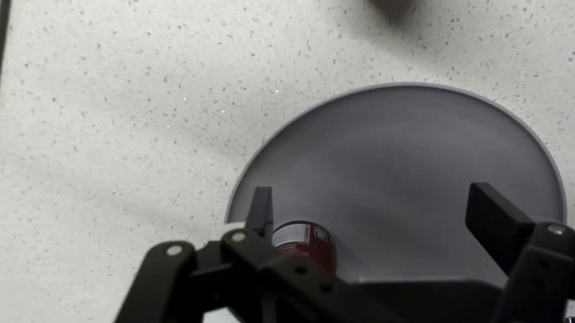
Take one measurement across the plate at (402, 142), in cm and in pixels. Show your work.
Actual size ≈ 23.7 cm
Edge pixels: (239, 178), (563, 188)
Size in pixels = √((563 − 239)² + (188 − 178)²) = 324 px
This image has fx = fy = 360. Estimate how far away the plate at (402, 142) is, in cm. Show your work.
Depth = focal length × actual size / size in pixels = 360 × 23.7 / 324 = 26.3 cm
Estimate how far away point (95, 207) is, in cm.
29.3
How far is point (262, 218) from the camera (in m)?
0.129
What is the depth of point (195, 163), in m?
0.279
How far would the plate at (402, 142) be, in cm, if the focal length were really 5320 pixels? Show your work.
Depth = focal length × actual size / size in pixels = 5320 × 23.7 / 324 = 389.1 cm
